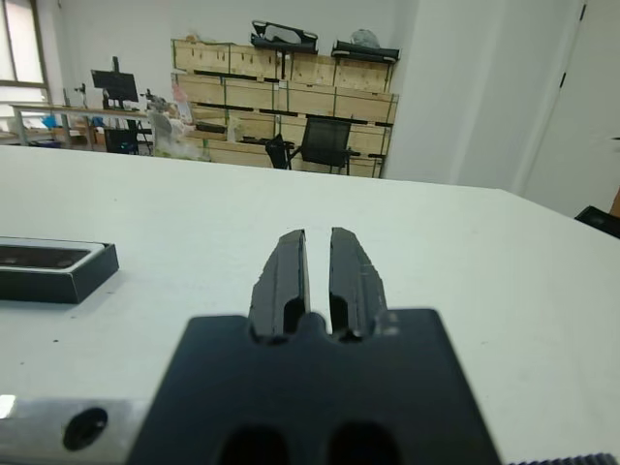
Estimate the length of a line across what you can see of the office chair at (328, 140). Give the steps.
True size ≈ 40.9 cm
Endpoints: (322, 164), (334, 118)
Apparent size = sqrt((334 - 322)^2 + (164 - 118)^2) = 48 px
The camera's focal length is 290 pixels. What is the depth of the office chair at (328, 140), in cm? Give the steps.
Distance from the camera = focal length * true size / apparent size = 290 * 40.9 / 48 = 247.1 cm
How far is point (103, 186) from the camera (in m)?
0.44
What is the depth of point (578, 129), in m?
2.15
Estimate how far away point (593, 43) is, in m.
2.03
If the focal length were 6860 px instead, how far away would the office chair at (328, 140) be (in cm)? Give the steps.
Distance from the camera = focal length * true size / apparent size = 6860 * 40.9 / 48 = 5845.3 cm
